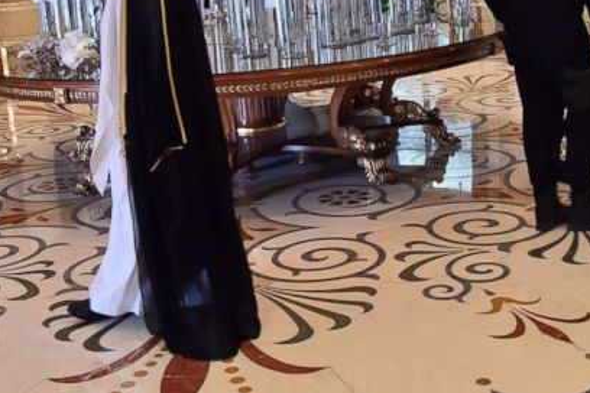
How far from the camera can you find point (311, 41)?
437cm

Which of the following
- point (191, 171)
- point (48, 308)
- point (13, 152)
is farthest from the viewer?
point (13, 152)

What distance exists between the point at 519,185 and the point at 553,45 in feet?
3.27

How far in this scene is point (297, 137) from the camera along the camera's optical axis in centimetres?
484

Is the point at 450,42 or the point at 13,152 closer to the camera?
the point at 450,42

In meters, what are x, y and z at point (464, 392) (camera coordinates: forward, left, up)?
(2.63, -0.43, -0.49)

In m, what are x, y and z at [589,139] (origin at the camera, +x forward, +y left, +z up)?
(3.57, -1.03, 0.20)

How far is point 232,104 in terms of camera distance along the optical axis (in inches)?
196

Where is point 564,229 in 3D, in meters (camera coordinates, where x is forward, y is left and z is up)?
(3.78, -0.99, -0.11)

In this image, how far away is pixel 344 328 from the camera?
3.05 m

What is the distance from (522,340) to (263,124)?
2.47 metres

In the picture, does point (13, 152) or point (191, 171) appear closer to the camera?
point (191, 171)

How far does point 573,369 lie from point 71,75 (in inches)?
95.3

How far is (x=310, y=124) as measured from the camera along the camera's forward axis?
209 inches

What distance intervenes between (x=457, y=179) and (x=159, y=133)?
2.06 m

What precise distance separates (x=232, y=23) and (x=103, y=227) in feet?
3.38

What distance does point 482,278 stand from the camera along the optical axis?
3.36 meters

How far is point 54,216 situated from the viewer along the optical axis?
14.6 ft

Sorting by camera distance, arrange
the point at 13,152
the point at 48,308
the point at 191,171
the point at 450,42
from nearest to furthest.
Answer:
the point at 191,171 < the point at 48,308 < the point at 450,42 < the point at 13,152

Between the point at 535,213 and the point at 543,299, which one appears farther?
the point at 535,213

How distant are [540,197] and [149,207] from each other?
1.59 meters

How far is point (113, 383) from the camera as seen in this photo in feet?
9.31

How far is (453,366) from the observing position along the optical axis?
277 cm
